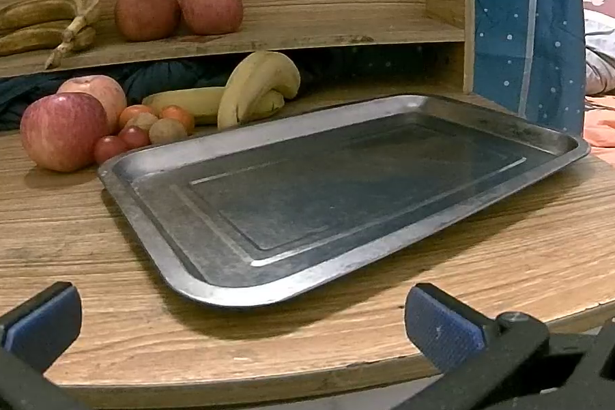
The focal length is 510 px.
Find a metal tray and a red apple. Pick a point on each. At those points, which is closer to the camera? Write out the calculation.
Metal tray: pixel (246, 216), depth: about 27.6 cm
Red apple: pixel (61, 127), depth: about 33.7 cm
Compare the depths: 27.6 < 33.7
Closer to the camera: metal tray
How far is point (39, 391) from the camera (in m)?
0.063
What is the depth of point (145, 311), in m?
0.201
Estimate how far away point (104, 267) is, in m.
0.236
